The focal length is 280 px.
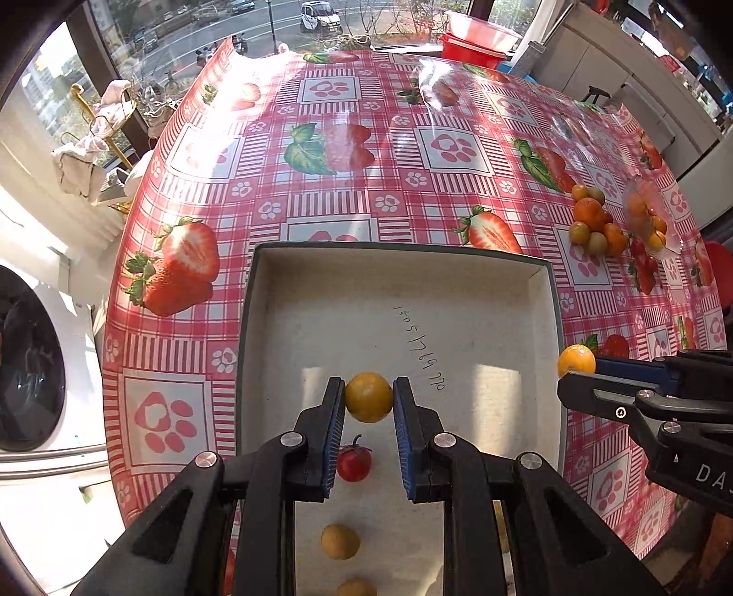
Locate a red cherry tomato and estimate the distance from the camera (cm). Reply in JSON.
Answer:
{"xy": [353, 462], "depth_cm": 15.1}

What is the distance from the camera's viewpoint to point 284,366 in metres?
0.18

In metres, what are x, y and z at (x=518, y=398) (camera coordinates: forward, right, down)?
(0.183, 0.111, 0.064)

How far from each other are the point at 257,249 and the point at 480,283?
0.530ft

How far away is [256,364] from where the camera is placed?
173mm

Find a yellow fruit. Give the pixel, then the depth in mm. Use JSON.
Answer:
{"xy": [369, 396], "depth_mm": 111}

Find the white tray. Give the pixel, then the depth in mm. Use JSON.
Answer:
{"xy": [544, 293], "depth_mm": 181}

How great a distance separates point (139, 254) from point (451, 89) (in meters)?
0.41

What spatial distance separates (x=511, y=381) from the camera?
186mm

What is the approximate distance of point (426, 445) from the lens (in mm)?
79

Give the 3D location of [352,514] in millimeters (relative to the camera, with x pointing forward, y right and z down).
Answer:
(156, -12, 137)

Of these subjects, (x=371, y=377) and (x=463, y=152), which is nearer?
(x=371, y=377)

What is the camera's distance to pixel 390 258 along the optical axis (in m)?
0.19

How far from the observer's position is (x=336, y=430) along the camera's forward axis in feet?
0.31

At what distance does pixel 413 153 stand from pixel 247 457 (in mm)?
277

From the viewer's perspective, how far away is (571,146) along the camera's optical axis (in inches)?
11.16

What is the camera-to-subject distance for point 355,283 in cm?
19.7

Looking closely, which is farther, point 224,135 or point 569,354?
point 224,135

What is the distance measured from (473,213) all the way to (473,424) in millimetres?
173

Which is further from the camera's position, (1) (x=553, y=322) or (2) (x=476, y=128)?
(2) (x=476, y=128)
